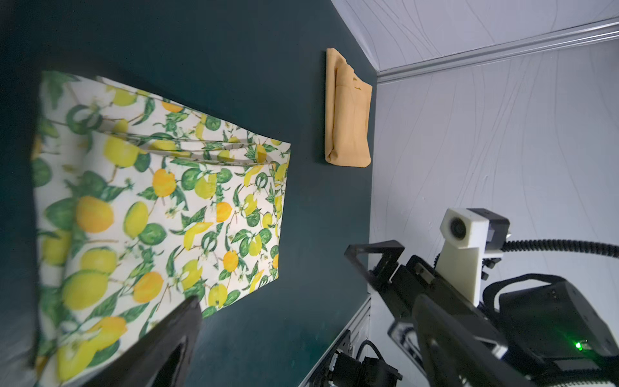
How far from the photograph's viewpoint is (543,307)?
185 millimetres

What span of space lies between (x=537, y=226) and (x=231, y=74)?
30.03 inches

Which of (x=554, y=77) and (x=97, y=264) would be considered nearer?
(x=97, y=264)

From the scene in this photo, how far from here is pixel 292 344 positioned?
38.7 cm

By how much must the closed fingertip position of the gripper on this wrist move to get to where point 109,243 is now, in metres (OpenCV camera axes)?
(-0.138, -0.015, 0.057)

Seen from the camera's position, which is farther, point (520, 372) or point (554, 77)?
point (554, 77)

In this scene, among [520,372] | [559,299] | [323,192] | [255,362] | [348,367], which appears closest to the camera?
[559,299]

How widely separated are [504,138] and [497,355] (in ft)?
2.01

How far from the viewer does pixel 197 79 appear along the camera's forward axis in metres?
0.22

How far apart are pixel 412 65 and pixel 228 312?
760 mm

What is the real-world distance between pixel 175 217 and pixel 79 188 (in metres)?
0.06

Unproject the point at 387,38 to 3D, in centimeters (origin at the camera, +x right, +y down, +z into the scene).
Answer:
(20.7, -36.6, 56.1)

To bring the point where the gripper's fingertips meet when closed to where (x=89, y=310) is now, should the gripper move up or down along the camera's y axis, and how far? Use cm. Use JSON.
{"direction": "down", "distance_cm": 2.6}

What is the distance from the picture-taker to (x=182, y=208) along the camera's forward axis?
0.20 m

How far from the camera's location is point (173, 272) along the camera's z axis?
0.19 metres

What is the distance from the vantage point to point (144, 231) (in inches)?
6.70

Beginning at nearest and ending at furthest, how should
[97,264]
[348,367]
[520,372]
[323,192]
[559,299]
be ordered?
1. [97,264]
2. [559,299]
3. [520,372]
4. [323,192]
5. [348,367]

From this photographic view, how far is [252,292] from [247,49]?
0.29 metres

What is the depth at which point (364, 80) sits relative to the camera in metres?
0.62

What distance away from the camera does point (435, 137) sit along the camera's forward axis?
2.163 ft

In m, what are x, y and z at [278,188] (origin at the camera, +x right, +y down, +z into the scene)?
(-0.041, -0.002, 0.309)

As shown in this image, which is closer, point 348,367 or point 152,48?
point 152,48

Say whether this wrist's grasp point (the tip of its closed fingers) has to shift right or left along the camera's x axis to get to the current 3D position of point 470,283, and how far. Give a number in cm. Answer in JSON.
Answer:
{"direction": "right", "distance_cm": 15.5}

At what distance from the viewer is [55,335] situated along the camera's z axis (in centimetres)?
13.9

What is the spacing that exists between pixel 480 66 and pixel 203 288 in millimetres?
812

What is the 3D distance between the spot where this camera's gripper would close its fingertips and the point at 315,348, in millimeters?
444

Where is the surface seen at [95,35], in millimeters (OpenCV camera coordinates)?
(-157, -106, 160)
